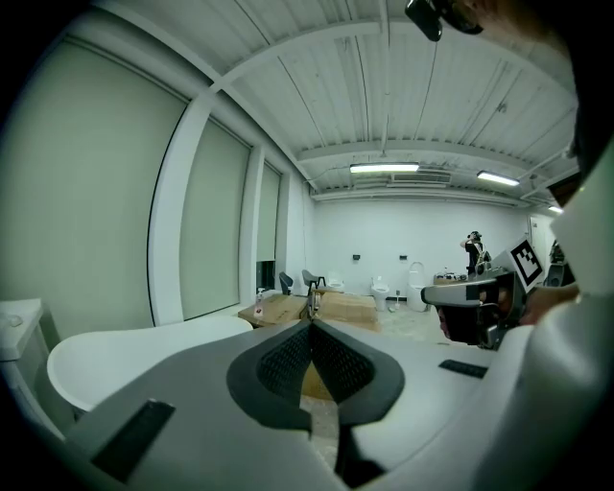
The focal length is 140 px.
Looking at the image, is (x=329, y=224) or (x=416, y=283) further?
(x=329, y=224)

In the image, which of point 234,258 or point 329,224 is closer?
point 234,258

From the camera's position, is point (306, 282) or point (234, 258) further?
point (306, 282)

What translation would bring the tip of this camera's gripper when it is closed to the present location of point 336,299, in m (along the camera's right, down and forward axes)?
(0.288, 0.494, 1.352)

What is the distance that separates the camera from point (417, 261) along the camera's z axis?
9.936ft

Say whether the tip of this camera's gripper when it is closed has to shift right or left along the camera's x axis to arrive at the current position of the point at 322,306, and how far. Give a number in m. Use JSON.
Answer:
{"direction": "right", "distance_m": 0.134}

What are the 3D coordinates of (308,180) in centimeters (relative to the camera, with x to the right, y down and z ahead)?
(0.7, -150.8, 308.4)

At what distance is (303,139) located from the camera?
2044mm

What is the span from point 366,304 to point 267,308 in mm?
1018

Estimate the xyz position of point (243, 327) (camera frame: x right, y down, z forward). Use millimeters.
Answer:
(-530, 654, 1043)

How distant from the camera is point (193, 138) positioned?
0.915 meters

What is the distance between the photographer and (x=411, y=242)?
3104 millimetres

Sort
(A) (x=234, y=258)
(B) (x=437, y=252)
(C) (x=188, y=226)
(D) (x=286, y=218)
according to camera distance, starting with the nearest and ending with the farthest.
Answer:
(C) (x=188, y=226) < (A) (x=234, y=258) < (D) (x=286, y=218) < (B) (x=437, y=252)

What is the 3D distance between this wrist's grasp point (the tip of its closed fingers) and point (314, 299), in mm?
1845

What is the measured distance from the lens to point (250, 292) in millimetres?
1701

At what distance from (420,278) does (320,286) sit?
2.322 m

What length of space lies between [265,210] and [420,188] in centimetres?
323.4

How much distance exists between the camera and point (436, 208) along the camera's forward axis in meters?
2.888

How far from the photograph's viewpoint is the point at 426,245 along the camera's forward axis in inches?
116.83

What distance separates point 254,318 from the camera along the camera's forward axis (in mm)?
1153

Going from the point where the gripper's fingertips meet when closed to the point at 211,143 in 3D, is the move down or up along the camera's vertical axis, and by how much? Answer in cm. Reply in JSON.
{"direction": "up", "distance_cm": 122.9}

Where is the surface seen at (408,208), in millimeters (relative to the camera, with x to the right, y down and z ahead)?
(2493, -980, 3140)

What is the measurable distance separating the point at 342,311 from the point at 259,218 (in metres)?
1.734

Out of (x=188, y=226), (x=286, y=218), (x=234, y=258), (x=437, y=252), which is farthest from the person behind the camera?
(x=437, y=252)

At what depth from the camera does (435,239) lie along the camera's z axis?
2895mm

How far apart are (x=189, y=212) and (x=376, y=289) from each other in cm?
324.2

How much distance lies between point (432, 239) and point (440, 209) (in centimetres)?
82.0
